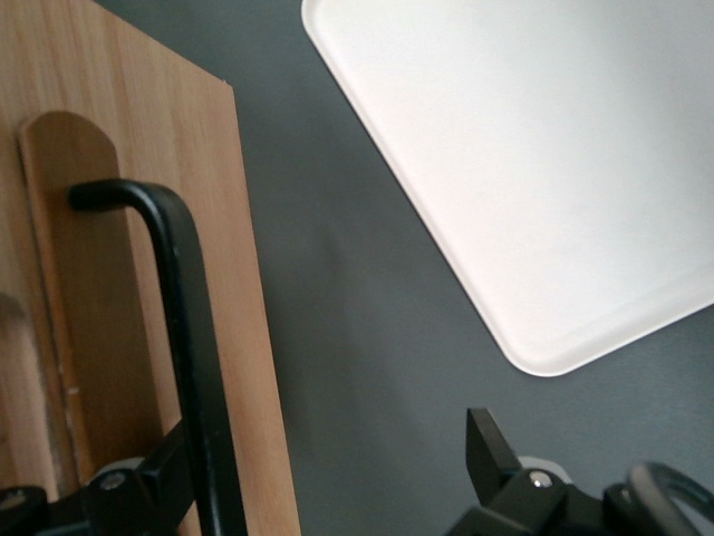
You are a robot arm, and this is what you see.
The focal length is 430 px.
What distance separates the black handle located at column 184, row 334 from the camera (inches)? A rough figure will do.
4 inches

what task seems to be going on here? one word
Grasping

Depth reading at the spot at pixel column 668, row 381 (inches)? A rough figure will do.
13 inches

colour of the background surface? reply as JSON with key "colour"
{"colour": "grey"}

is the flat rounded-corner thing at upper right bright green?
No, it's white.

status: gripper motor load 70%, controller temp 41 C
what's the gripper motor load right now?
The gripper motor load is 70%.

